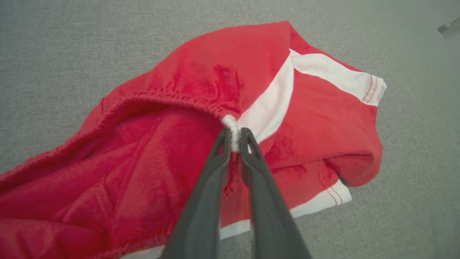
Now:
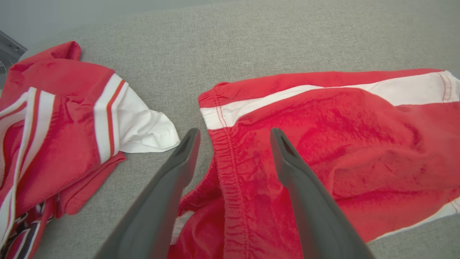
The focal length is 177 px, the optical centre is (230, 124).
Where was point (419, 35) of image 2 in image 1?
[318, 22]
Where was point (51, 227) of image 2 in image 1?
out of view
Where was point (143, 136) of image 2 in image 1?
out of view
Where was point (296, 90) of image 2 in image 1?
moved
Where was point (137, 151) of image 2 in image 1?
out of view
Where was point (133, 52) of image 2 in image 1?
out of view
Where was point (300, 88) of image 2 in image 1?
moved
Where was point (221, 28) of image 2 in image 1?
out of view
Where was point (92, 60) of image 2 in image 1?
out of view
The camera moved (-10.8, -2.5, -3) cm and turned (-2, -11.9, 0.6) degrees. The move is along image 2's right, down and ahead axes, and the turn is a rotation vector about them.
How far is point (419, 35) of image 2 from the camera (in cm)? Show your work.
In image 1: (318, 22)
Lens distortion: too large to triangulate
Depth ≈ 25.0 cm
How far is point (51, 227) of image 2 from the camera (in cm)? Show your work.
In image 1: out of view, so can't triangulate
Depth ≈ 16.7 cm
